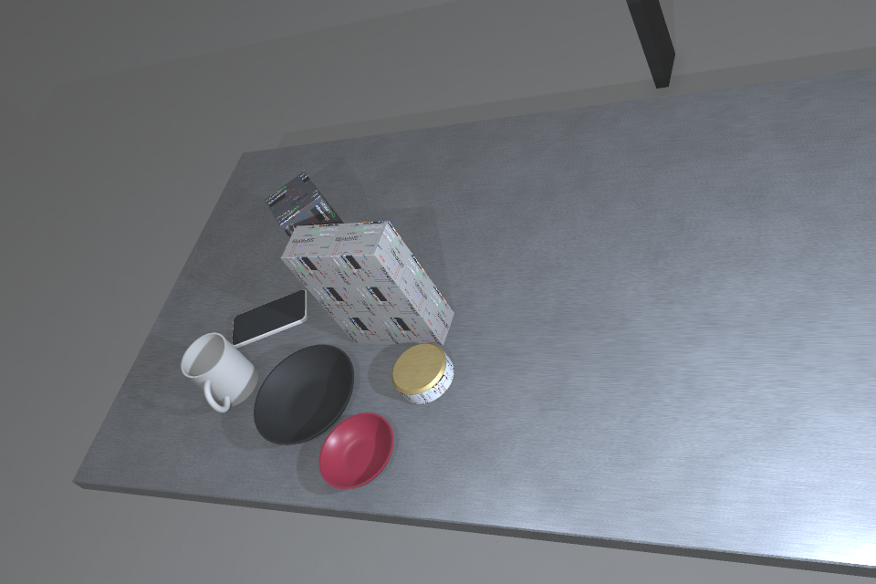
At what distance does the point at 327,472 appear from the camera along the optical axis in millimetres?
1270

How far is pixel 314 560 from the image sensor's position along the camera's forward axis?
2004 mm

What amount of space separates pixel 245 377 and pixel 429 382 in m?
0.34

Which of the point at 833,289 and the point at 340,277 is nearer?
the point at 833,289

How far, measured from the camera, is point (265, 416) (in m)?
1.38

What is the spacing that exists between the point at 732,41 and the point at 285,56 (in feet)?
5.45

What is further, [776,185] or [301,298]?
[301,298]

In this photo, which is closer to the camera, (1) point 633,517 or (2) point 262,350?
(1) point 633,517

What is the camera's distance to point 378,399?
1.34 m

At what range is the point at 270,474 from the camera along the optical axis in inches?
52.71

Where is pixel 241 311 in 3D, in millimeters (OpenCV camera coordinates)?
(-337, 34, 1589)

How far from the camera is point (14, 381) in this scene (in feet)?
9.48

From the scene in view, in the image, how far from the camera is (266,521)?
2.12 meters

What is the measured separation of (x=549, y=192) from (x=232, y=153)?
1.94m

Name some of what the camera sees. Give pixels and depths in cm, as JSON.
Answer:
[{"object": "bowl", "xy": [356, 451], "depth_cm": 129.1}]

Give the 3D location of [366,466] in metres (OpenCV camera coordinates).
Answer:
(-0.098, 0.239, 1.267)

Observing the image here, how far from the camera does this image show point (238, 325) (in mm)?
1557

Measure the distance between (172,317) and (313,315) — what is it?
0.32 m
